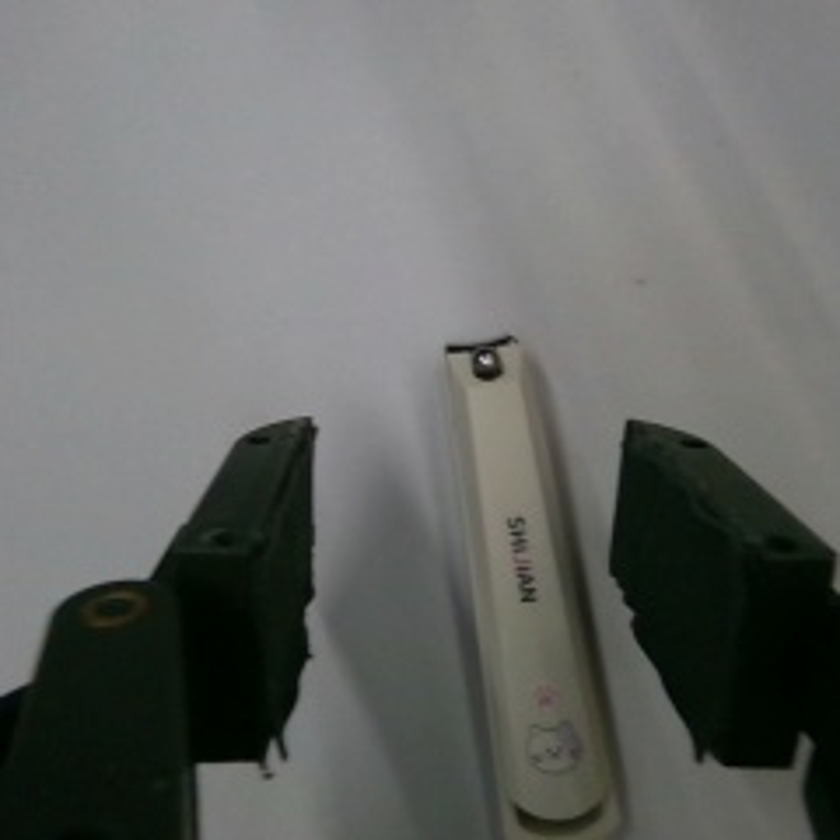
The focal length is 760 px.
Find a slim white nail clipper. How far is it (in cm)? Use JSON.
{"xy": [544, 708], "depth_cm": 10.0}
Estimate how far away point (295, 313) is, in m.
0.132
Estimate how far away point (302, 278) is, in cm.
13.4
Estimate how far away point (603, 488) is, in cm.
11.8
